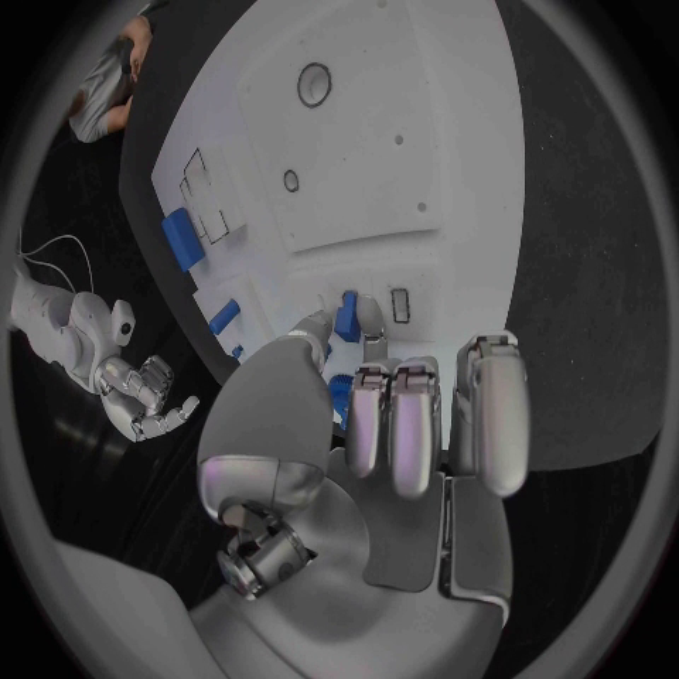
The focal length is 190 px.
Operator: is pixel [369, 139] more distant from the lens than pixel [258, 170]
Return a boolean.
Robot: false
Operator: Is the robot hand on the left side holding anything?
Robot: No, its fingers are partly curled but it is empty.
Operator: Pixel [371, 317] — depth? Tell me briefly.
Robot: Depth: 12.5 centimeters.
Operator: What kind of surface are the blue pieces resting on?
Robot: A white tabletop
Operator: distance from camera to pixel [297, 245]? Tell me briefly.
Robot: Close to 13.0 centimeters.
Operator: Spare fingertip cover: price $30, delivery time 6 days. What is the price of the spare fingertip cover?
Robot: $30
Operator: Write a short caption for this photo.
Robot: Robot hand gripping a small block over a table
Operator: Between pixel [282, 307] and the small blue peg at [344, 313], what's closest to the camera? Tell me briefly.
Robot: The small blue peg at [344, 313].
